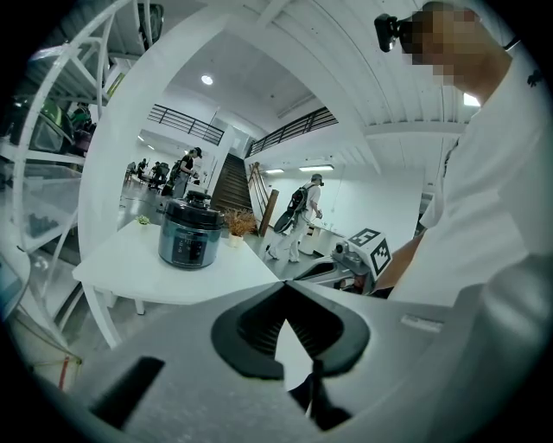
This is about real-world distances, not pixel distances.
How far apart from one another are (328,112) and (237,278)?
3768 mm

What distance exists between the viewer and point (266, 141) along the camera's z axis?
5003mm

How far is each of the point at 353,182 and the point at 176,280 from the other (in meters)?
3.778

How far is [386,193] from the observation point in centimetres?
242.1

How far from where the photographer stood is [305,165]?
421.2 centimetres

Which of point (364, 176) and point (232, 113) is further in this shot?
point (232, 113)

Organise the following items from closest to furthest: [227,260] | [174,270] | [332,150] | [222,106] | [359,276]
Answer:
[359,276]
[174,270]
[227,260]
[332,150]
[222,106]

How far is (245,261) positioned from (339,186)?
3.478m

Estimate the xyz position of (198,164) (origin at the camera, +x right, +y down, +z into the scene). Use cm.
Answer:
(-357.0, -239.1, 493.2)

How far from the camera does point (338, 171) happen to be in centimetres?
351.5

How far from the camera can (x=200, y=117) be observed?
4.481 metres

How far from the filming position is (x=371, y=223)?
2597 millimetres

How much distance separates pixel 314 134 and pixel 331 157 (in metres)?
0.900

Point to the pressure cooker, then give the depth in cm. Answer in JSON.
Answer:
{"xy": [188, 233], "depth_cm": 38.5}

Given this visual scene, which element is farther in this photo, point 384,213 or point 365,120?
point 384,213

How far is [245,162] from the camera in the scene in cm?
554.6

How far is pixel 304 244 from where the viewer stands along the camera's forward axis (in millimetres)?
3252

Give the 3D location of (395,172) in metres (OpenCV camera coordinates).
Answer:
(2.629, -1.063, 2.295)
